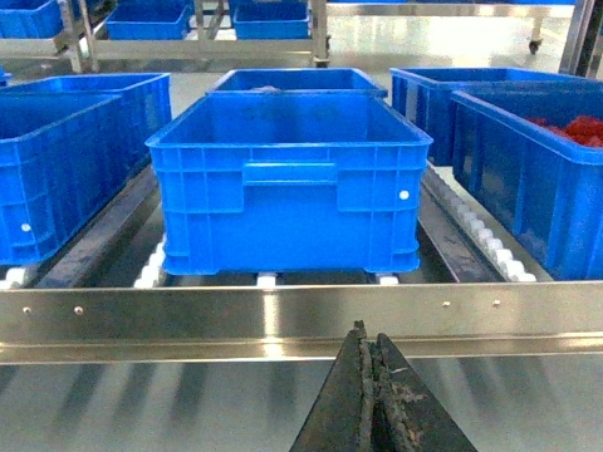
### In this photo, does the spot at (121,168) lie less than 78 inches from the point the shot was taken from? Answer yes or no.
yes

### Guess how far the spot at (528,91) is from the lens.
38.1 inches

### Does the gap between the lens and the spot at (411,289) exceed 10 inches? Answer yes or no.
yes

